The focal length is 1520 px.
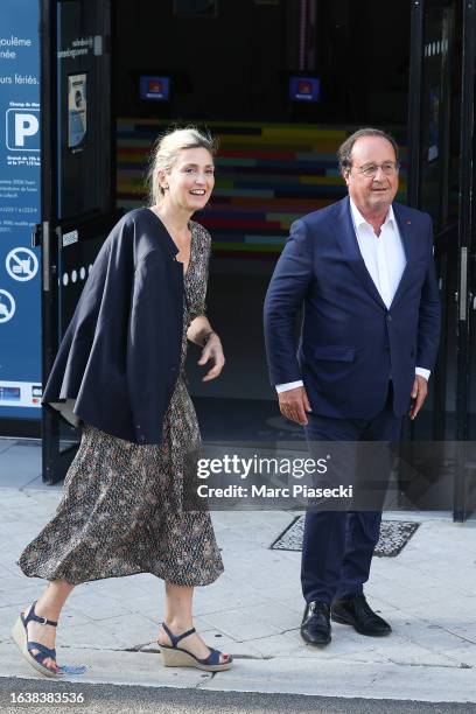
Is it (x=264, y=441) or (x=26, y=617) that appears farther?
(x=264, y=441)

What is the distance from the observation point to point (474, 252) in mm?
7375

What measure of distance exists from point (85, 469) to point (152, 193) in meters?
0.98

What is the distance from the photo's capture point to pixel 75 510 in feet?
16.8

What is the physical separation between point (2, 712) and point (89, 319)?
1.31m

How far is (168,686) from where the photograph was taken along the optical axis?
516 cm

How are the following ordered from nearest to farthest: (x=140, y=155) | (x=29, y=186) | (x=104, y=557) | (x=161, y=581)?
(x=104, y=557) → (x=161, y=581) → (x=29, y=186) → (x=140, y=155)

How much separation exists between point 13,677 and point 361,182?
2110 millimetres

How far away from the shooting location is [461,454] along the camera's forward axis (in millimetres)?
6957

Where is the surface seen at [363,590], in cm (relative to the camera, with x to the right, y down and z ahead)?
(50, 94, 607)

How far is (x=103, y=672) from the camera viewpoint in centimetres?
528

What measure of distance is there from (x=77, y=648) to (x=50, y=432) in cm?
215

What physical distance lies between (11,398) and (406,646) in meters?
3.45

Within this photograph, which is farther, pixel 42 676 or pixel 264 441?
pixel 264 441

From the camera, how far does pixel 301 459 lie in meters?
7.57

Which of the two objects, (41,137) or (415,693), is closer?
(415,693)

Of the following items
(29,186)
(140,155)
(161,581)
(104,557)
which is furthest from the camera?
(140,155)

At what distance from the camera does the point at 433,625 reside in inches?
226

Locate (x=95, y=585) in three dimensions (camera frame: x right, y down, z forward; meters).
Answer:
(-0.58, 0.93, 6.18)

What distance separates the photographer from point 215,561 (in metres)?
5.16

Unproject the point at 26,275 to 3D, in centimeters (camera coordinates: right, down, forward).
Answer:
(-114, -44, 820)

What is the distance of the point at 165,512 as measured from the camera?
5.12 m

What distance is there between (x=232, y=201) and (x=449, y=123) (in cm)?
779
